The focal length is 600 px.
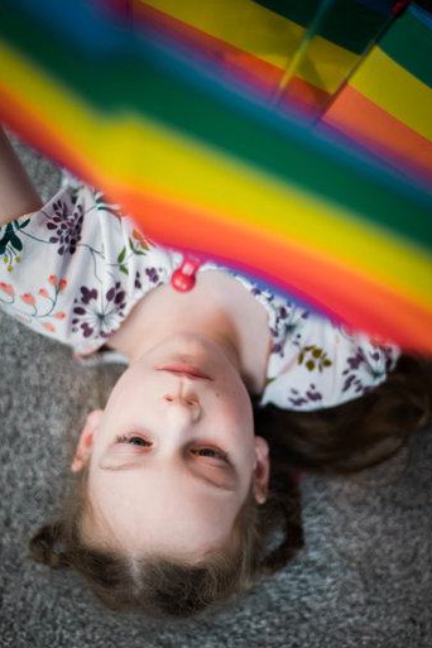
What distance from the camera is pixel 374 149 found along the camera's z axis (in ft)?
1.44

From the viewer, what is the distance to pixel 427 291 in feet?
1.81

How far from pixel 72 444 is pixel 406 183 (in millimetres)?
476

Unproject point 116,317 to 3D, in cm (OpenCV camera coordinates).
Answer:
(-10, -1, 62)

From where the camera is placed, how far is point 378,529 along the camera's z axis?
0.72 m

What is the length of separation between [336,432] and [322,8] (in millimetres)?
500

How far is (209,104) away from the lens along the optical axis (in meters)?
0.37

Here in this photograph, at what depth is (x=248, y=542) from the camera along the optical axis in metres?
0.63

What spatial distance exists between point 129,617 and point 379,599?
11.4 inches

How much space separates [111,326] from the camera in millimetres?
625

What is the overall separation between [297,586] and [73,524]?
0.91ft

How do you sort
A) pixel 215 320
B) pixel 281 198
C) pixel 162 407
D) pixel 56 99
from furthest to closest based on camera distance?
pixel 215 320 > pixel 162 407 > pixel 281 198 > pixel 56 99

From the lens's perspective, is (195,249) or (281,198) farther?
(195,249)

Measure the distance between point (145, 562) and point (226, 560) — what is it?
0.27ft

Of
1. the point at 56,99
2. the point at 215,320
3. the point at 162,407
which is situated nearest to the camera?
the point at 56,99

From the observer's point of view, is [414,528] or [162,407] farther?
[414,528]

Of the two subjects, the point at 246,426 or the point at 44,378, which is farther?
the point at 44,378

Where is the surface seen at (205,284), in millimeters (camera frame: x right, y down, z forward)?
(-11, -41, 628)

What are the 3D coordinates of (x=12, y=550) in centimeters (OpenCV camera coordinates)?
(-23, 26, 67)

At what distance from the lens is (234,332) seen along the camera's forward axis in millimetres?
639

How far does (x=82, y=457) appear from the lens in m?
0.62

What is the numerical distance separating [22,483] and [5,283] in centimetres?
25

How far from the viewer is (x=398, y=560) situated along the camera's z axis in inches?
28.2
